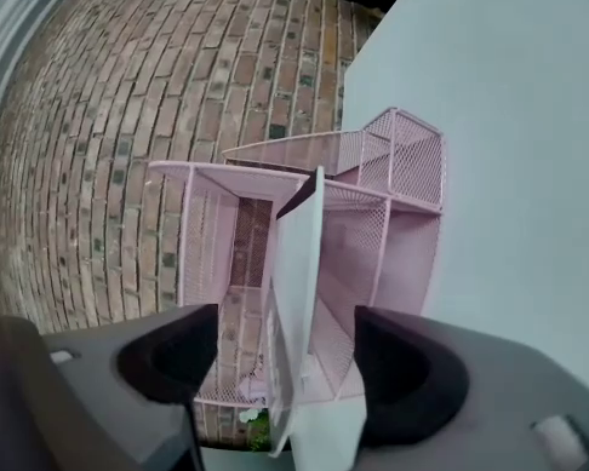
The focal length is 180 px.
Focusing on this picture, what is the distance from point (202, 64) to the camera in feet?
1.124

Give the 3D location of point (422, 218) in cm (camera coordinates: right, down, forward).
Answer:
(14.8, -1.7, 19.1)

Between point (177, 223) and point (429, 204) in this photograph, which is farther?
point (177, 223)

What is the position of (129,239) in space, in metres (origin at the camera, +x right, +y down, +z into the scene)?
(-0.431, 0.019, 0.376)

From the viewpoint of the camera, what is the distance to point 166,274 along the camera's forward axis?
1.348 feet

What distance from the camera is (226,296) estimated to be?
45.2 cm

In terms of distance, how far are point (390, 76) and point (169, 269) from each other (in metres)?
0.640

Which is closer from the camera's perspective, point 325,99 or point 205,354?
point 205,354

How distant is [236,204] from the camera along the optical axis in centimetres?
41.9

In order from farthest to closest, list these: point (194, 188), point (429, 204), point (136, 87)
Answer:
point (136, 87) → point (429, 204) → point (194, 188)

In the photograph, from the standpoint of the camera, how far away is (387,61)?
0.236 meters

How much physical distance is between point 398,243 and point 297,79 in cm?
48.9

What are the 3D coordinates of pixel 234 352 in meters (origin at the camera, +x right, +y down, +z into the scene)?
(-0.170, 0.351, 0.482)

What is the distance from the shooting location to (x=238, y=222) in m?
0.428

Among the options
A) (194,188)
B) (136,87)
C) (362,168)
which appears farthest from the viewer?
(136,87)

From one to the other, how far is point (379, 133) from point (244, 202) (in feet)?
1.085

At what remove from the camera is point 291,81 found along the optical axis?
40.1 cm

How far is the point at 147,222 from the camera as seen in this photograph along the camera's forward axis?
1.252ft

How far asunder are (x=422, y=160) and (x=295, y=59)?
0.490 metres

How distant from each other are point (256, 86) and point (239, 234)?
0.394 metres

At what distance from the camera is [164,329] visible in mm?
52

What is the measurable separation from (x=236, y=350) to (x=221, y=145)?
567 mm
